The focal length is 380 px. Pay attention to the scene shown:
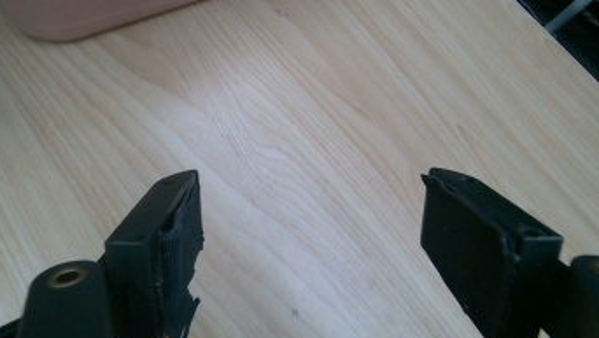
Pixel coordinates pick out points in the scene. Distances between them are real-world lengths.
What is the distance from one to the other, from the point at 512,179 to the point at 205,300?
230 millimetres

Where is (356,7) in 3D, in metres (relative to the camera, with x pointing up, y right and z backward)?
(0.131, 0.046, -0.311)

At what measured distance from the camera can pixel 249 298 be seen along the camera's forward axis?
0.191m

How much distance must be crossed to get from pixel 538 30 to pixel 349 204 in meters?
0.294

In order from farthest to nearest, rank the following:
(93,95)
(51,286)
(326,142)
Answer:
(326,142), (93,95), (51,286)

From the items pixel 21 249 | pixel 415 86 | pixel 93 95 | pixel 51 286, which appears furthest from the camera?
pixel 415 86

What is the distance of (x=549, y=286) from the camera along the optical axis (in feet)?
0.229

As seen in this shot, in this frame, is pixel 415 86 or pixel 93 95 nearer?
pixel 93 95

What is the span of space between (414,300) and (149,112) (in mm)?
186

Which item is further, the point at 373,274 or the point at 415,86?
the point at 415,86

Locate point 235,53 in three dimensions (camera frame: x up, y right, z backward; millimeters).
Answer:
(78, -43, -253)

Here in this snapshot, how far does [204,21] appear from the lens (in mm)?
256

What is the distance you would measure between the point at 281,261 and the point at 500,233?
0.146m

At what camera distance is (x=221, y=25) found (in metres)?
0.260

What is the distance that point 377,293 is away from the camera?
0.214 meters

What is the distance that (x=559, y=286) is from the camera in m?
0.069

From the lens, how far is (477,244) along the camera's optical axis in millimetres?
78

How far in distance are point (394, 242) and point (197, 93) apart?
0.150 metres

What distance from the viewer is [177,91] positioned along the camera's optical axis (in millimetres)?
227

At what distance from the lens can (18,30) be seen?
212mm

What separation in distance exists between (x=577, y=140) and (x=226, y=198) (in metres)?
0.296

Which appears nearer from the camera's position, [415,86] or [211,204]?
[211,204]

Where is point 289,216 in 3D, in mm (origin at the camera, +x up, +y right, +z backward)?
(-27, -6, -216)
